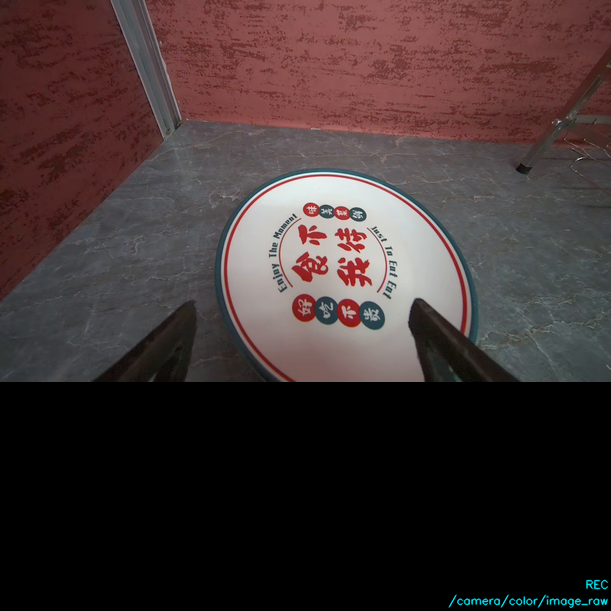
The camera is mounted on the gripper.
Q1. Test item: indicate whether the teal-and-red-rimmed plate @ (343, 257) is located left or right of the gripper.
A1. Right

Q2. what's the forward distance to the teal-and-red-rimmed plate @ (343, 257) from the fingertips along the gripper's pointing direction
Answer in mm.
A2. 83mm

